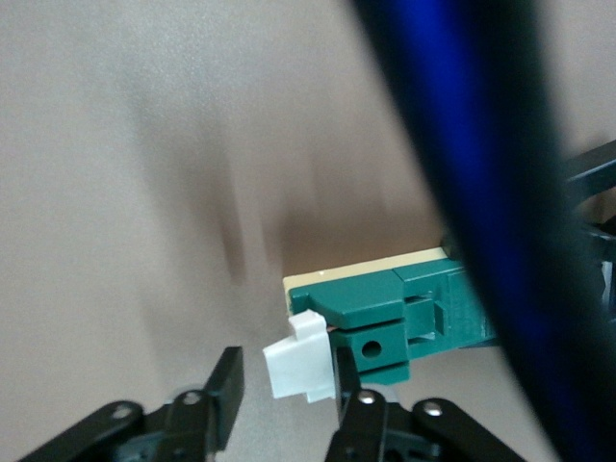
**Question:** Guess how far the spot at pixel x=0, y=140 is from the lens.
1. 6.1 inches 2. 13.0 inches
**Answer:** 1

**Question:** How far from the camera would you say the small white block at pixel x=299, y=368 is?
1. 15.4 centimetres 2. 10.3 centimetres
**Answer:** 1

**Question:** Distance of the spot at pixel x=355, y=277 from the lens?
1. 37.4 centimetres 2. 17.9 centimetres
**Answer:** 2

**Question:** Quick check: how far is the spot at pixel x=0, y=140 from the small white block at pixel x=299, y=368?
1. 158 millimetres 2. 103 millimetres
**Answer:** 1

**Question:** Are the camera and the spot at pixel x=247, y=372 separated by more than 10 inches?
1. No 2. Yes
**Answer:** 1

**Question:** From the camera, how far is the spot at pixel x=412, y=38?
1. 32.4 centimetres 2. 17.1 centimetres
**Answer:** 2

